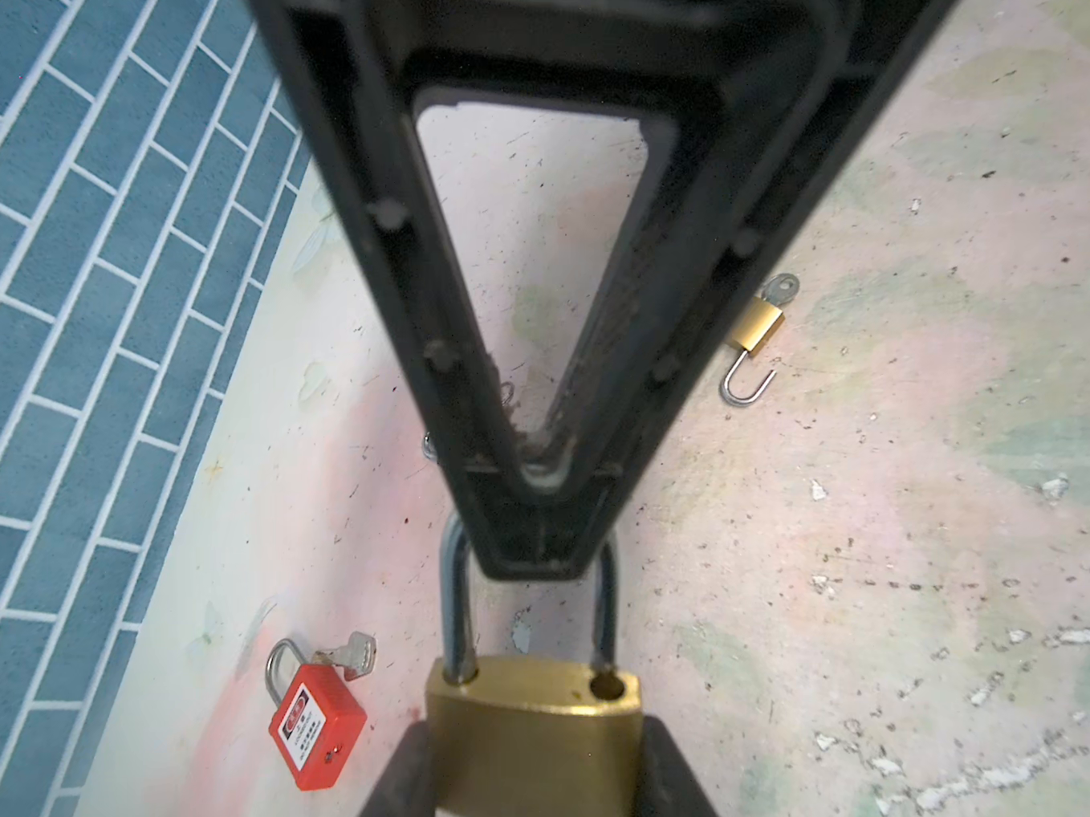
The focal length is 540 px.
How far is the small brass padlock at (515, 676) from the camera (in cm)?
8.8
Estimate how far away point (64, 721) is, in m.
0.451
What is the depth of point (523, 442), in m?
0.082
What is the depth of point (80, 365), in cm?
46.7
